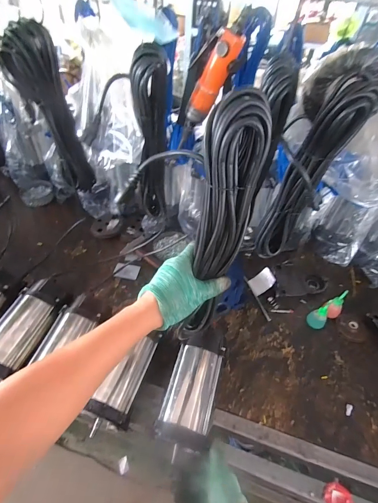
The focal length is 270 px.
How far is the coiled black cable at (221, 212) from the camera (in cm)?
37.7
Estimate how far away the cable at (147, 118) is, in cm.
54.9
